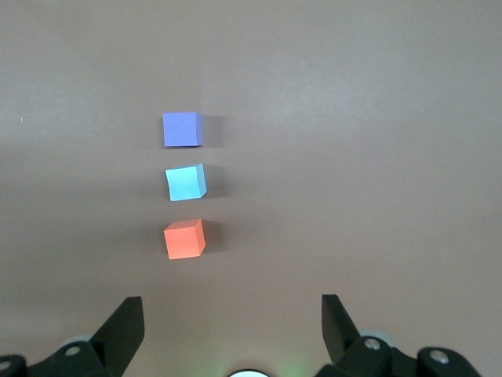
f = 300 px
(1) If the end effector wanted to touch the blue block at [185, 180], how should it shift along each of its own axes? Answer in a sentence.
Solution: Shift 110 millimetres to the left, 31 millimetres up and 406 millimetres forward.
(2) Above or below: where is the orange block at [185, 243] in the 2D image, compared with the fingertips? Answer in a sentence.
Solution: The orange block at [185, 243] appears above the fingertips in the 2D image.
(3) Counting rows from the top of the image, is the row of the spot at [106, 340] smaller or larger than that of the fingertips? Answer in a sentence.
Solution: The row number is larger for the spot at [106, 340].
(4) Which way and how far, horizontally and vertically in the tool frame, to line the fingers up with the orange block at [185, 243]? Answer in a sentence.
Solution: The gripper should go 115 millimetres to the left and 92 millimetres down.
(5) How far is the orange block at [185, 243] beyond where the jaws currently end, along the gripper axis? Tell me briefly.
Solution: About 416 millimetres, forward only.
